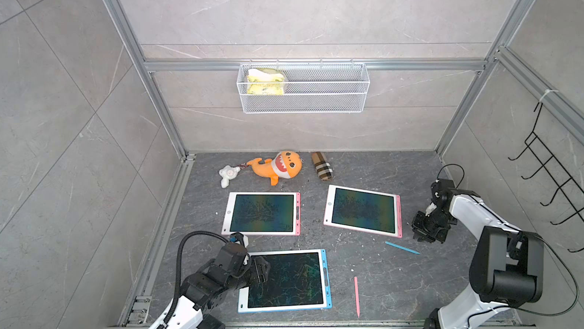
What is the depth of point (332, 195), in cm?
107.7
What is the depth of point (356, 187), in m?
1.109
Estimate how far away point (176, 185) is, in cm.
116.9
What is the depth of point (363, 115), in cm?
111.3
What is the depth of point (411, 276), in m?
0.877
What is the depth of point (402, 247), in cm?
93.9
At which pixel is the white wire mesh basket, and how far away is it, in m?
(278, 87), 0.881 m
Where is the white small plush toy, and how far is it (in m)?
(227, 173), 1.099 m
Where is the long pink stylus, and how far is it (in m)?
(358, 296), 0.834 m
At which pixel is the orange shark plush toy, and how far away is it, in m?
(287, 164), 1.073 m
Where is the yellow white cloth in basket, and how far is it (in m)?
(263, 81), 0.886 m
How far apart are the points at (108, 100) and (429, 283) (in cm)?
112.9
